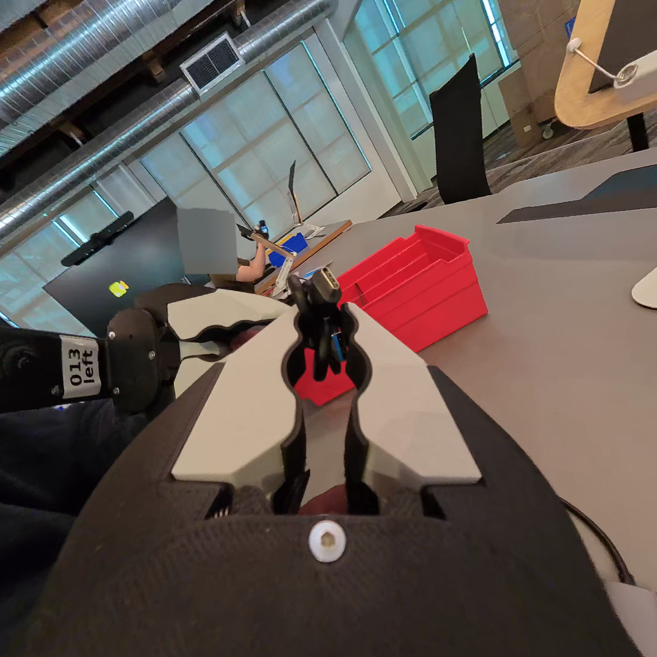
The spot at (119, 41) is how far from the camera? 96.4in
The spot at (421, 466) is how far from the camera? 2.5in
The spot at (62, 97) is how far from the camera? 99.3in
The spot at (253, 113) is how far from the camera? 181.3in
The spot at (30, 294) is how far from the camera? 168.0in
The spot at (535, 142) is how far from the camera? 136.7in
